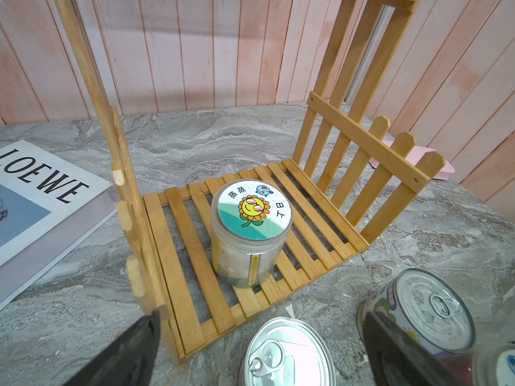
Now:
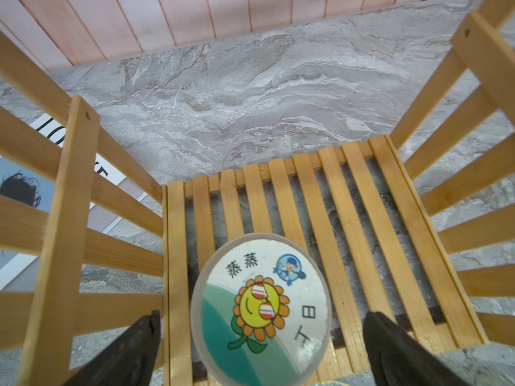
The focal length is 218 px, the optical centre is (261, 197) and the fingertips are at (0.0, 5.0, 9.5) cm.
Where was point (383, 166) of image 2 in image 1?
[293, 173]
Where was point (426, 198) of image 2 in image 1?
[319, 184]
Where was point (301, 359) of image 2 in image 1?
[282, 223]
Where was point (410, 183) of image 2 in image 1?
[309, 179]
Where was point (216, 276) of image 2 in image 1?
[223, 199]
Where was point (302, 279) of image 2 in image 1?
[272, 193]
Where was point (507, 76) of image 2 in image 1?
[330, 111]
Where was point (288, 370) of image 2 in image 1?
[278, 228]
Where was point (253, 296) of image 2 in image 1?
[248, 203]
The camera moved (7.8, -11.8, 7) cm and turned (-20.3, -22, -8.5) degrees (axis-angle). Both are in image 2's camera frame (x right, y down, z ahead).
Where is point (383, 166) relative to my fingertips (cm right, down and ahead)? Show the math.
Same point in image 1: (293, 173)
Lens distortion: small
Without the rotation = (293, 173) rotated by (20.3, 22, 8.5) degrees = (411, 90)
Shift in y = 90 − 166 = -76 px
Pixels from centre = 90 − 197 = -107 px
Depth = (focal length × move down − pixels from centre × move ahead) ÷ shift = (218 × (-11.8) − (-107) × 7) ÷ (-76) = (-2572.4 − (-749)) ÷ (-76) = -1823.4 ÷ (-76) = 24.0 cm
Right of the camera ≈ 13.5 cm
Down from the camera ≈ -3.2 cm
From the fingertips = (right, down, depth) − fingertips = (13.5, -3.2, 24.0) − (0.0, 5.0, 9.5) = (13.5, -8.2, 14.5) cm
Between the fingers? no
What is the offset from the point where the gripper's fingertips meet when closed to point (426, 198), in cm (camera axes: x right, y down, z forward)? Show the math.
Same point in image 1: (319, 184)
Lens distortion: small
Without the rotation = (319, 184) rotated by (20.3, 22, 8.5) degrees = (446, 108)
Shift in y = 108 − 198 = -90 px
Pixels from centre = 108 − 197 = -89 px
Depth = (focal length × move down − pixels from centre × move ahead) ÷ shift = (218 × (-11.8) − (-89) × 7) ÷ (-90) = (-2572.4 − (-623)) ÷ (-90) = -1949.4 ÷ (-90) = 21.7 cm
Right of the camera = (x − centre x) × depth ÷ focal length = (426 − 261) × 21.7 ÷ 218 = 16.4 cm
Down from the camera = (y − centre y) × depth ÷ focal length = (198 − 197) × 21.7 ÷ 218 = 0.1 cm
From the fingertips = (right, down, depth) − fingertips = (16.4, 0.1, 21.7) − (0.0, 5.0, 9.5) = (16.4, -4.9, 12.2) cm
Between the fingers? no
